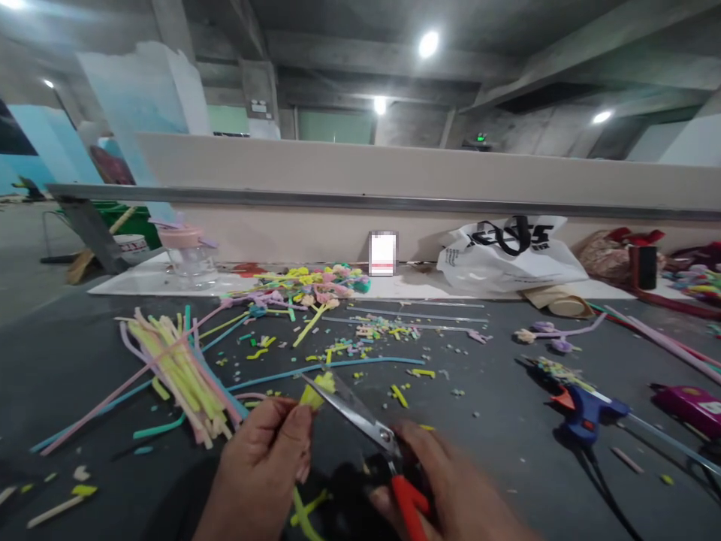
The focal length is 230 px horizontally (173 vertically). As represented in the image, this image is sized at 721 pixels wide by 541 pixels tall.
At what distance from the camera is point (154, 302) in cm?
49.8

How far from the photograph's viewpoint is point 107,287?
1.727 feet

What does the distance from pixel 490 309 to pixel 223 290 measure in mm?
645

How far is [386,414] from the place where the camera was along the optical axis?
0.970 ft

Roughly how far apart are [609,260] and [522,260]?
0.409 metres

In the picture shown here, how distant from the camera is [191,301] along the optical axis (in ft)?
1.684

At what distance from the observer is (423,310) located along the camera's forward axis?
1.754 feet

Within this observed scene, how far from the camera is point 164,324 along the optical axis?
16.32 inches

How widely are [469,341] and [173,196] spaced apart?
0.744 meters

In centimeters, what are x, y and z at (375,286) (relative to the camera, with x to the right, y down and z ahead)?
(3.8, 5.6, 62.6)

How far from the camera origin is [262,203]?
1.807ft

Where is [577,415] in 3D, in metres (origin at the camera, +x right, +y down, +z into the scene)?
(0.273, 0.242, 0.304)

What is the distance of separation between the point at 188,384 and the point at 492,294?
652mm

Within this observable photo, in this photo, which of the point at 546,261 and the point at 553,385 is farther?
the point at 546,261

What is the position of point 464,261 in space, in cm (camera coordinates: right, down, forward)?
(26.9, -3.1, 62.2)

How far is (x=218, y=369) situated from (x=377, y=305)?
0.334 meters

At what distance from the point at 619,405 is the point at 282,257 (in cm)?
75.8

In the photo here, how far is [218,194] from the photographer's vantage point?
0.521 meters

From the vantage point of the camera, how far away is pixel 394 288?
622mm
